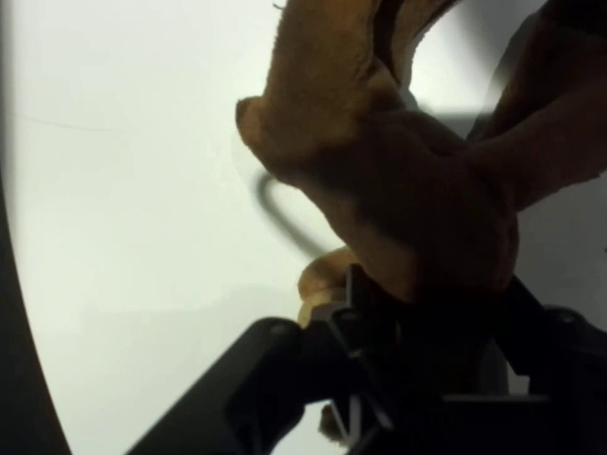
Q: distance camera the surface at 310,80
Report lengths in mm. No need to be exact.
A: 139
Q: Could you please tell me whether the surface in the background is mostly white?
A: Yes, the background surface is mostly white.
Q: Okay, the surface at 382,208 versus the surface at 32,147: which one's closer to the camera?
A: surface at 382,208
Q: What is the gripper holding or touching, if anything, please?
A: The gripper appears to be holding a soft, brown item that looks like a plush toy.
Q: Say which is nearer to the lens: the surface at 13,108 or the surface at 369,378.
A: surface at 369,378
Q: Camera distance of the brown plush animal @ 418,208 in mm? No need to be exact.
A: 132
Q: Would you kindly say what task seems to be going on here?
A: The robot seems to be picking up or moving a soft brown object over a white surface.
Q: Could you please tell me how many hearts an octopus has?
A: An octopus has three hearts.
